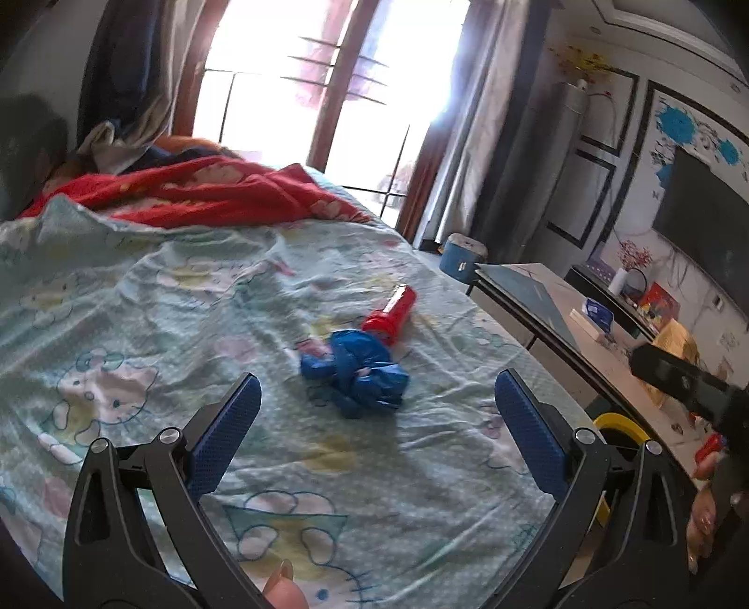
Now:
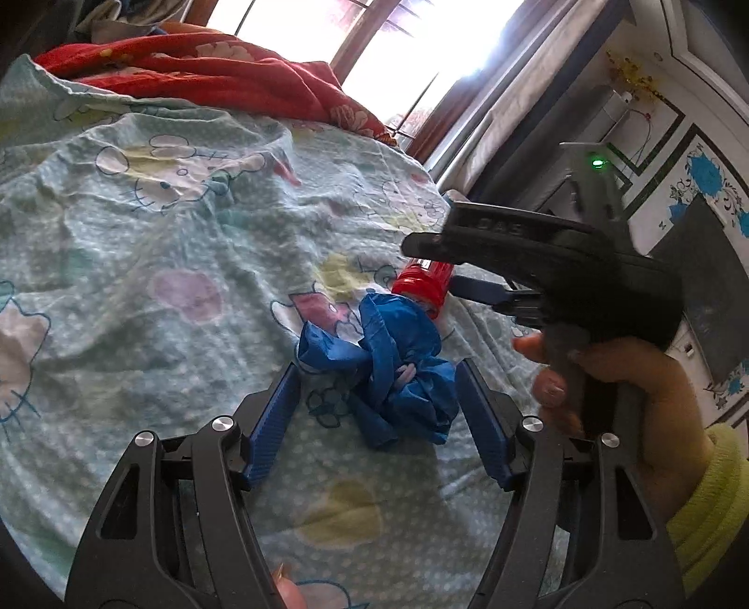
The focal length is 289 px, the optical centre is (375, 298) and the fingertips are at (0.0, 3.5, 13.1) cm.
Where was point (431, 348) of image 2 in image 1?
[384, 358]
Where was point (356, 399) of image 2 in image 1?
[334, 390]
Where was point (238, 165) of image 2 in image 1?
[250, 271]
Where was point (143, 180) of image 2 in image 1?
[192, 290]
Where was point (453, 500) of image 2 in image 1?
[410, 451]
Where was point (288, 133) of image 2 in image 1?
[280, 238]
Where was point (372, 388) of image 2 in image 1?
[339, 381]
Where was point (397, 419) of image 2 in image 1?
[356, 396]
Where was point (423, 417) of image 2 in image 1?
[372, 393]
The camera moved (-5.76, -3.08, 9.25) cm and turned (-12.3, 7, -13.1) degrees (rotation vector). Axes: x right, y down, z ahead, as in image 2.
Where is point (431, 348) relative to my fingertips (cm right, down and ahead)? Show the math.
Same point in image 1: (384, 358)
Lens distortion: small
Corrected for the turn = (384, 358) rotated by (12.3, -7, 13.1) degrees = (342, 292)
Parallax in x = 342 - 431 = -89 px
Pixels from centre = 342 - 375 = -33 px
Depth = (focal length * move right - pixels from centre * move ahead) / parallax = (289 * (-5.76) - (-33) * 9.25) / (-89) = (-1664.64 - (-305.25)) / (-89) = -1359.39 / (-89) = 15.3 cm
Right of the camera = (x - centre x) * depth / focal length = (431 - 375) * 15.3 / 289 = 3.0 cm
Down from the camera = (y - centre y) * depth / focal length = (348 - 298) * 15.3 / 289 = 2.6 cm
From the fingertips = (right, down, depth) - fingertips = (3.0, 2.6, 15.3) - (0.0, 3.5, 13.1) = (3.0, -0.9, 2.2) cm
Is that point where the fingertips would close? no
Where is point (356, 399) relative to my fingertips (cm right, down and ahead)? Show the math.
Same point in image 1: (334, 390)
Lens distortion: small
Corrected for the turn = (334, 390) rotated by (12.3, -7, 13.1) degrees = (287, 312)
Parallax in y = 312 - 399 = -87 px
Pixels from centre = 312 - 298 = 14 px
Depth = (focal length * move down - pixels from centre * move ahead) / parallax = (289 * (-3.08) - 14 * 9.25) / (-87) = (-890.12 - 129.5) / (-87) = -1019.62 / (-87) = 11.7 cm
Right of the camera ~ -0.8 cm
Down from the camera ~ 4.3 cm
From the fingertips = (right, down, depth) - fingertips = (-0.8, 4.3, 11.7) - (0.0, 3.5, 13.1) = (-0.8, 0.8, -1.4) cm
Is that point where the fingertips would close? yes
